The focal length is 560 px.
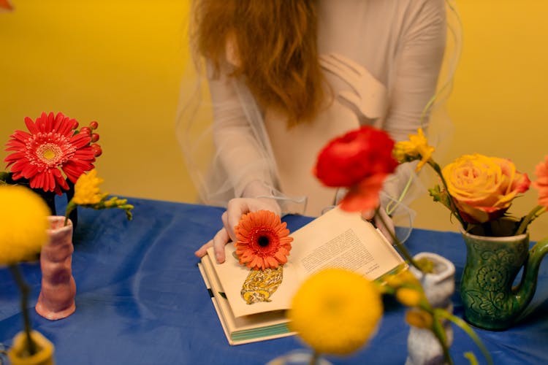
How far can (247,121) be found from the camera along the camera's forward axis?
1352 millimetres

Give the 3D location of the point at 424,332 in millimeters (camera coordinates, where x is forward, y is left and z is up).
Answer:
(592, -161, -160)

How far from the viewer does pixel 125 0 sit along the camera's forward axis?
89.6 inches

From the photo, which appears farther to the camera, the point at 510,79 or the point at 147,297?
the point at 510,79

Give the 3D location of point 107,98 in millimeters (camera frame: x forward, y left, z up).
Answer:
(2326, 696, 353)

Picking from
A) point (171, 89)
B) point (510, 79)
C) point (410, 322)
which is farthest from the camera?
point (171, 89)

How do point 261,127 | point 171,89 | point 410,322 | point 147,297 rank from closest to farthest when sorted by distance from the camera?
point 410,322 → point 147,297 → point 261,127 → point 171,89

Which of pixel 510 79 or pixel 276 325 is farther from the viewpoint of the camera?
pixel 510 79

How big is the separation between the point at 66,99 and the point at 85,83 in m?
0.11

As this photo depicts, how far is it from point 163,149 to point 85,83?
427 mm

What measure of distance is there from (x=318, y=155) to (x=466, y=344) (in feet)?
1.38

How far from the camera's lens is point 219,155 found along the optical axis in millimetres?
1309

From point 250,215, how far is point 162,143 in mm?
1556

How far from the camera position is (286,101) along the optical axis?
1.27 m

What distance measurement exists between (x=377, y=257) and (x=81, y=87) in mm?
1866

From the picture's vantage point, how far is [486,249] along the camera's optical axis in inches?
27.6

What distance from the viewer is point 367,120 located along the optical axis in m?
1.35

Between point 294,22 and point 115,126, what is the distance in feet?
4.28

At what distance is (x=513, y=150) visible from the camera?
198cm

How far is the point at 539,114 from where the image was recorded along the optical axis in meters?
1.95

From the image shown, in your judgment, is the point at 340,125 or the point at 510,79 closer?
the point at 340,125

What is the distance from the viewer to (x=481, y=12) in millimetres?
1901

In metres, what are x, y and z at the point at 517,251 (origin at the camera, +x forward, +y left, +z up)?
(0.70, -0.31, -0.09)
